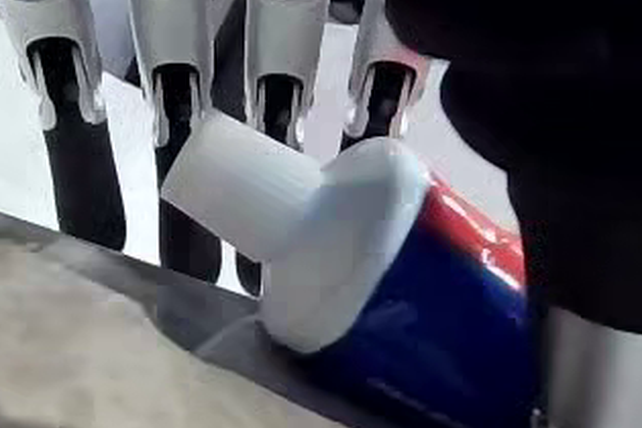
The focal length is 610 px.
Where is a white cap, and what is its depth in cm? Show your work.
Pixel: (243, 186)
Edge pixels: (215, 234), (267, 137)
Span in pixels = √((267 − 215)² + (234 − 137)²) = 110 px
True span ≈ 1.9 cm
Distance = focal length × true span / span in pixels = 610 × 1.9 / 110 = 10.5 cm
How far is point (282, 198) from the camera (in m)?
0.103
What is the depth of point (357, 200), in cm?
9.7
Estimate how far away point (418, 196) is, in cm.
9.5
